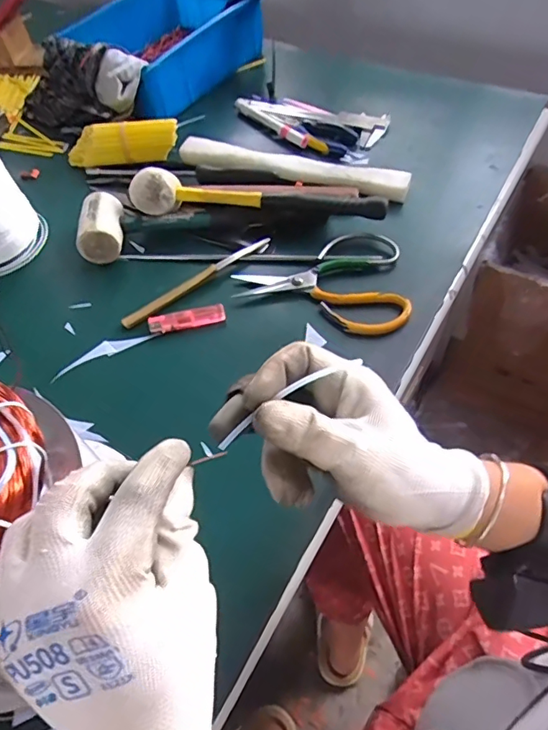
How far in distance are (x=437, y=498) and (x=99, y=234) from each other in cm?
45.0

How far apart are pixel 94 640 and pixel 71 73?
769 mm

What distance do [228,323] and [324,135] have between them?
0.345 meters

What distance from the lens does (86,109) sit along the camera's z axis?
0.746 meters

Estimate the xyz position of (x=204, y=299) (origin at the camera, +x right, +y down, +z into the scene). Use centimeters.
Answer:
(-7.3, -6.9, 52.5)

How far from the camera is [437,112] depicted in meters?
0.736

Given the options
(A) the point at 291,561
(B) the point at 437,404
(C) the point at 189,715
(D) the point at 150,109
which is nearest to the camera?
(C) the point at 189,715

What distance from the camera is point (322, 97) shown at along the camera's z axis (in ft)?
2.972

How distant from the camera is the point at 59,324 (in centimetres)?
52.9

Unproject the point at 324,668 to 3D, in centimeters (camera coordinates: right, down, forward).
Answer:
(9.8, 59.8, 96.4)

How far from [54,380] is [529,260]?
1249mm

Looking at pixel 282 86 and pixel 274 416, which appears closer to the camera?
pixel 274 416

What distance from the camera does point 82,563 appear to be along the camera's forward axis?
0.185m

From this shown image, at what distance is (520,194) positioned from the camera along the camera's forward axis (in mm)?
1171

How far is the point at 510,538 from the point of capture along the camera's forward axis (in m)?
0.303

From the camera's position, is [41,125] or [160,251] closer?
[160,251]

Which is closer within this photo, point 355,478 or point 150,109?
point 355,478

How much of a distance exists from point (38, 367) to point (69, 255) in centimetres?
15.9

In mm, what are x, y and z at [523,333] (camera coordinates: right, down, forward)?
(498, -63, 991)

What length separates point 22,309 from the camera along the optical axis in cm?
54.6

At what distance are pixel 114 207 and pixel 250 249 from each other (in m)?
0.168

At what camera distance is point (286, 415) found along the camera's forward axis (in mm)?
247

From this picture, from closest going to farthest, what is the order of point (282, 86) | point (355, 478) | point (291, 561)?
point (355, 478), point (291, 561), point (282, 86)
